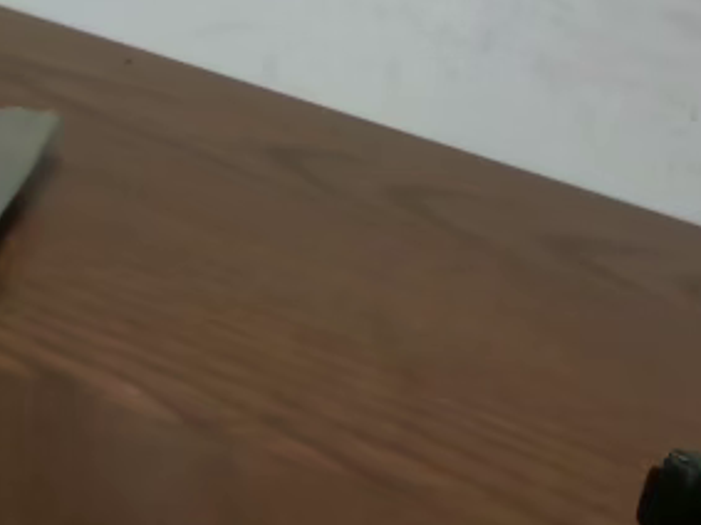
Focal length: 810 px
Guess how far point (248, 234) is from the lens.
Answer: 17 inches
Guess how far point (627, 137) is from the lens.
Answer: 24 inches
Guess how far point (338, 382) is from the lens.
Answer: 15 inches
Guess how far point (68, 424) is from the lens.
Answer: 12 inches
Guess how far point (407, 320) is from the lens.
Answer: 17 inches
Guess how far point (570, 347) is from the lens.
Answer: 18 inches
